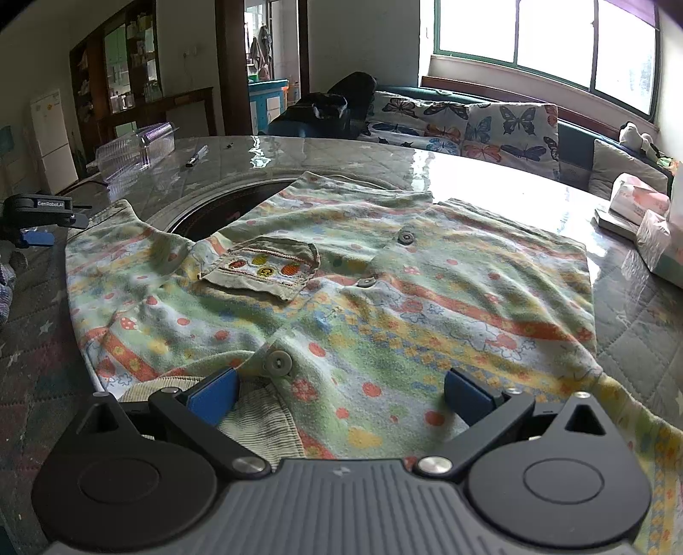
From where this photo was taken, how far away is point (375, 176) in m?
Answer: 0.390
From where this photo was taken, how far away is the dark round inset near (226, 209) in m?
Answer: 0.330
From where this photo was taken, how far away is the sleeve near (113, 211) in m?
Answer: 0.326
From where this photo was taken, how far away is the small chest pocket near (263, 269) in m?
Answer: 0.233
